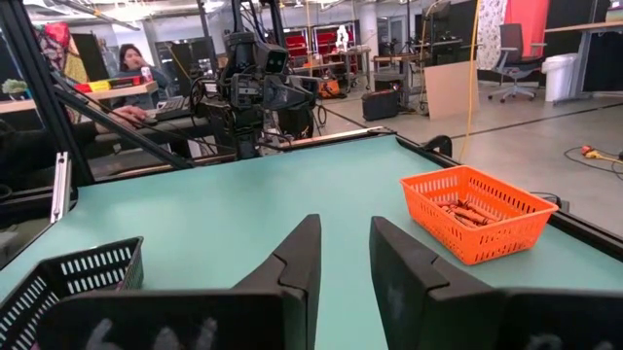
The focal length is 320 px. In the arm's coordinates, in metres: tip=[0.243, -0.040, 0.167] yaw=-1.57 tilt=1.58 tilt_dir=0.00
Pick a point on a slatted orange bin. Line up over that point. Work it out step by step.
Slatted orange bin: at (488, 242)
Where the gripper would land: below the image
Offset right in the image ≈ 0.156 m
Offset up in the image ≈ 0.197 m
Image right, in the arm's axes = (cos(yaw), sin(yaw)) = (cos(-1.57), sin(-1.57)) = (0.001, -1.000)
Image up, in the arm's axes = (-sin(yaw), cos(yaw)) = (1.000, 0.001)
Move = offset right × image right + offset up × image up = 0.156 × (0.001, -1.000) + 0.197 × (1.000, 0.001) = (0.197, -0.156) m
Target = tip + move = (0.243, -0.040) + (0.197, -0.156) = (0.440, -0.196) m
Distance to move = √(0.197² + (-0.156)²) = 0.251 m
Already lined up (within 0.02 m)? 0.251 ≥ 0.02, so no
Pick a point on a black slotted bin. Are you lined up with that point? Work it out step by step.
Black slotted bin: at (102, 267)
Where the gripper would land: below the image
Offset right in the image ≈ -0.289 m
Offset up in the image ≈ 0.220 m
Image right, in the arm's axes = (cos(yaw), sin(yaw)) = (cos(-1.57), sin(-1.57)) = (0.001, -1.000)
Image up, in the arm's axes = (-sin(yaw), cos(yaw)) = (1.000, 0.001)
Move = offset right × image right + offset up × image up = -0.289 × (0.001, -1.000) + 0.220 × (1.000, 0.001) = (0.220, 0.289) m
Target = tip + move = (0.243, -0.040) + (0.220, 0.289) = (0.463, 0.249) m
Distance to move = √(0.220² + 0.289²) = 0.363 m
Lined up (within 0.02 m)? 0.363 ≥ 0.02, so no
